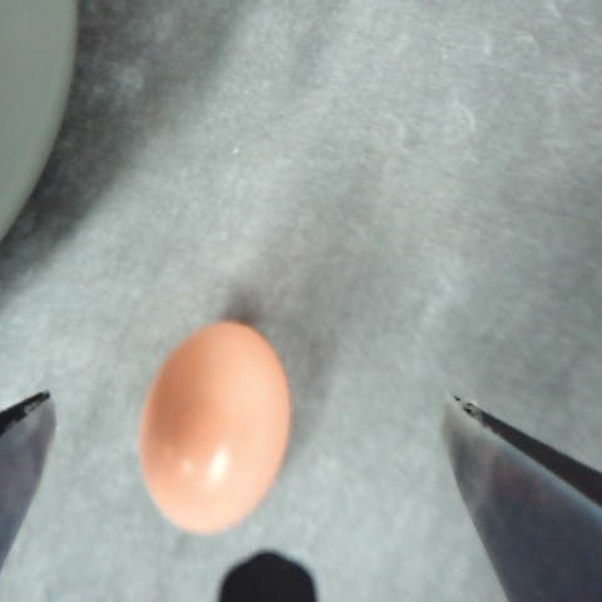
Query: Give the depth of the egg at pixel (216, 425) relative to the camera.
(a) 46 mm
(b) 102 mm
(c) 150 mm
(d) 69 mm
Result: (c)
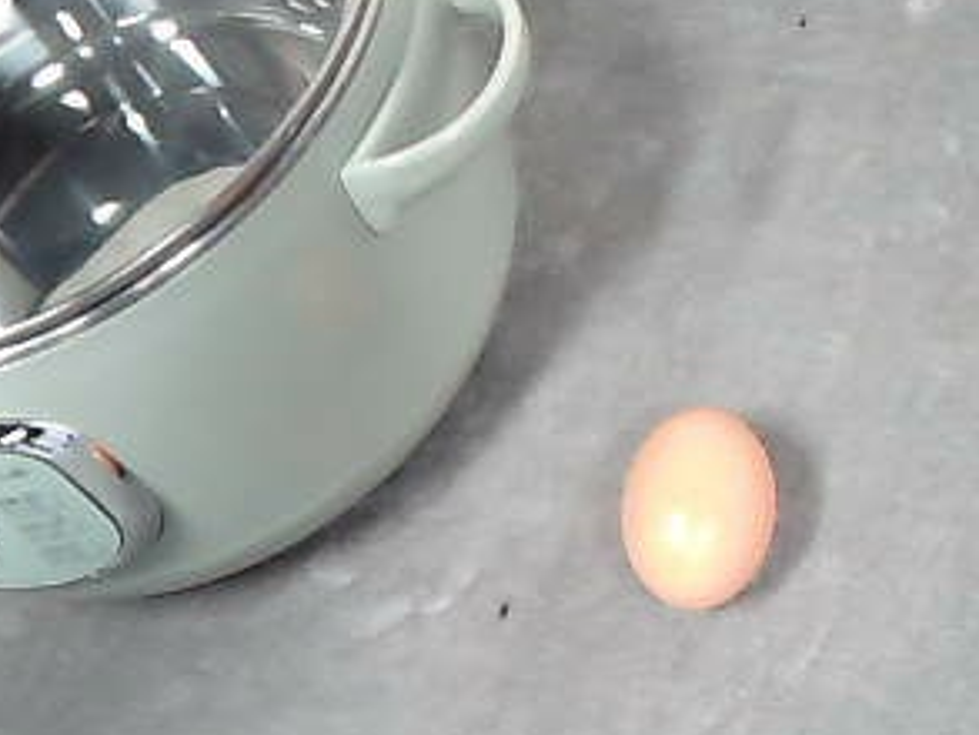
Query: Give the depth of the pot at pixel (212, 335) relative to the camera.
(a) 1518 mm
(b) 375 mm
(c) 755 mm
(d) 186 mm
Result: (b)
